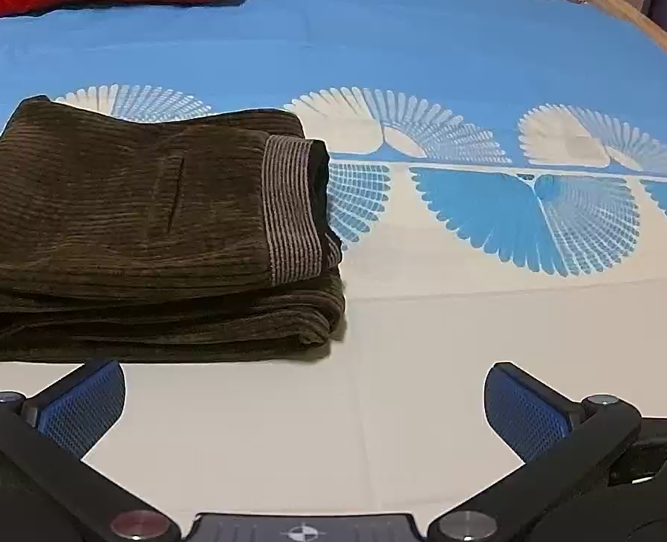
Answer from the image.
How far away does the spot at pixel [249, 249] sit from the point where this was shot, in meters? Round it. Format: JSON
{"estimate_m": 0.38}
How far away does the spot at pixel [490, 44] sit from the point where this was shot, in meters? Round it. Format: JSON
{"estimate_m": 0.85}
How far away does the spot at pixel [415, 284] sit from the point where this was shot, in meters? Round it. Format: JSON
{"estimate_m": 0.47}
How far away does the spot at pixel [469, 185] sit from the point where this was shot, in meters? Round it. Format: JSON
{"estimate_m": 0.57}
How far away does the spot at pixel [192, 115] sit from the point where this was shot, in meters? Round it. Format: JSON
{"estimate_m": 0.61}
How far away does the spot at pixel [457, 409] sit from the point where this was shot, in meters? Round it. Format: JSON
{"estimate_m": 0.38}
